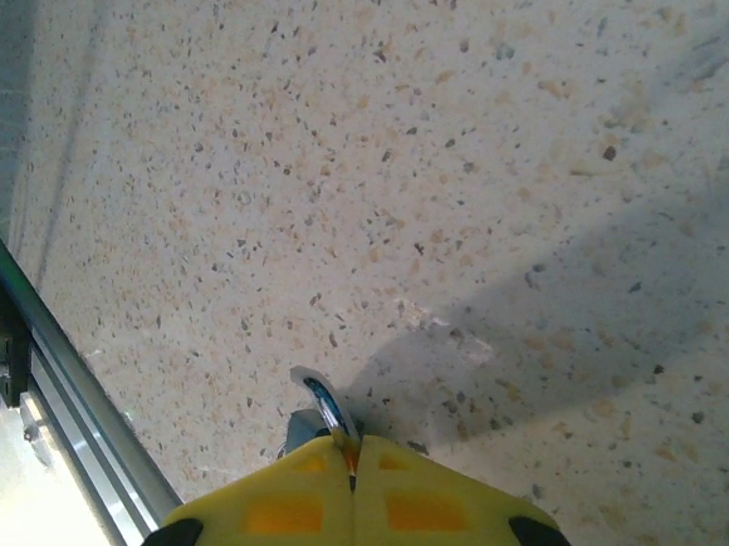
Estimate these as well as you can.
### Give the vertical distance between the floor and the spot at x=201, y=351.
0.0 centimetres

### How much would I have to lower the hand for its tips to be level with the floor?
2.4 centimetres

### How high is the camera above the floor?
8.9 centimetres

